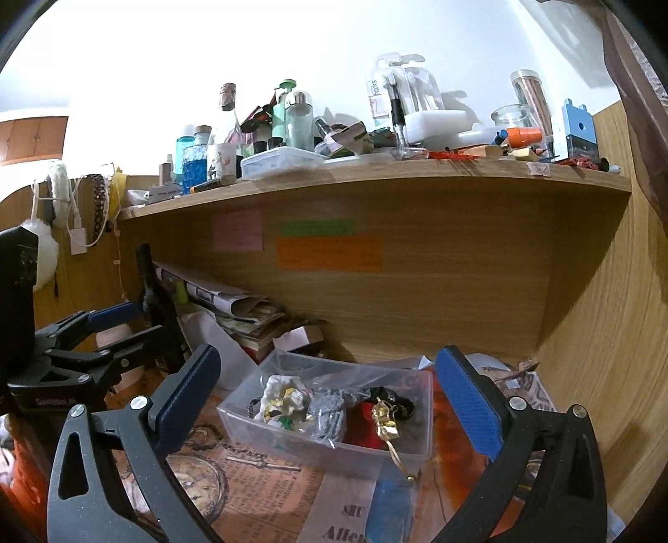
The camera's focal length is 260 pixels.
Please tell me the depth of the wooden shelf located at [376, 179] as seen from the camera. Answer: It's 207 millimeters away.
Compute the depth of the gold ribbon located at [385, 422] in camera coordinates. Answer: About 239 millimeters from the camera.
Give me the range from the camera to the spot at pixel [180, 239]. Answer: 562 millimeters from the camera.
Please give distance of the spot at pixel [352, 269] from the wooden shelf located at [376, 179]. Answer: 267 millimeters or so.
Camera distance of the printed paper located at [259, 493]? Answer: It's 221 millimeters away.
By how much does the camera's distance to the spot at pixel [352, 269] exceed its distance to the spot at pixel [464, 252]? Answer: My estimate is 81 millimeters.
If you stretched a string from the printed paper located at [259, 493] straight to the gold ribbon located at [385, 422], how long would it be? Answer: 178 millimeters or so.
Let me check the distance from the spot at pixel [464, 252] to the spot at pixel [418, 274]. Answer: Close to 89 millimeters.
